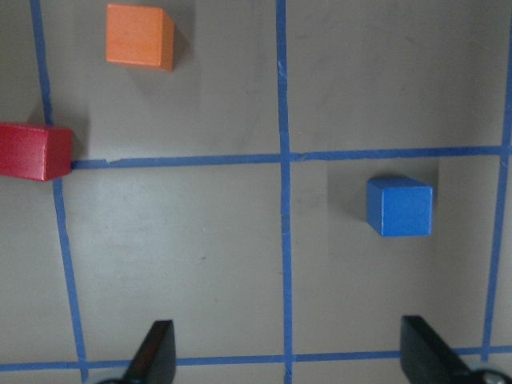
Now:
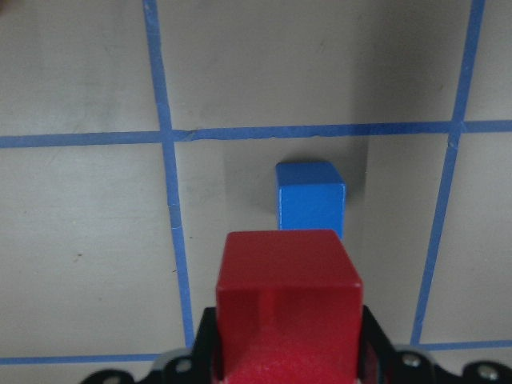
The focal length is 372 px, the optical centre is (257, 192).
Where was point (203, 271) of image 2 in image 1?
[303, 273]
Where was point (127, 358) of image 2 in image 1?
[229, 360]
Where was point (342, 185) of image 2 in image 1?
[430, 188]
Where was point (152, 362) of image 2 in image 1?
[253, 365]
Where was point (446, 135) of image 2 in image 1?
[498, 156]
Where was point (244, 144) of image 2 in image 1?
[343, 163]
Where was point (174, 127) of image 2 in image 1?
[291, 150]
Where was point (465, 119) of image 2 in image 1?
[510, 144]
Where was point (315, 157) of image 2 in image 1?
[398, 173]
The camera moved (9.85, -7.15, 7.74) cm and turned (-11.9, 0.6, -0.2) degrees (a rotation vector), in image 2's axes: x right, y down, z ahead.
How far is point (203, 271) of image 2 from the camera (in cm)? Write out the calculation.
Same point in image 1: (303, 273)
Lens distortion: small
With the camera's turn undone = (303, 273) rotated by (11.9, -0.6, 0.2) degrees = (298, 195)
Shift in x = 298 − 203 = 95 px
Pixels from centre = 298 − 257 = 41 px
Depth = (focal length × move right − pixels from centre × move ahead) / shift = (372 × 9.85 − 41 × 7.74) / 95 = (3664.2 − 317.34) / 95 = 3346.86 / 95 = 35.2 cm
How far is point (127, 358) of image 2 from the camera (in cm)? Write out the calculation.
Same point in image 1: (229, 360)
Lens distortion: small
With the camera's turn undone = (229, 360) rotated by (11.9, -0.6, 0.2) degrees = (227, 274)
Shift in x = 227 − 127 = 100 px
Pixels from centre = 227 − 257 = -30 px
Depth = (focal length × move right − pixels from centre × move ahead) / shift = (372 × 9.85 − (-30) × 7.74) / 100 = (3664.2 − (-232.2)) / 100 = 3896.4 / 100 = 39.0 cm
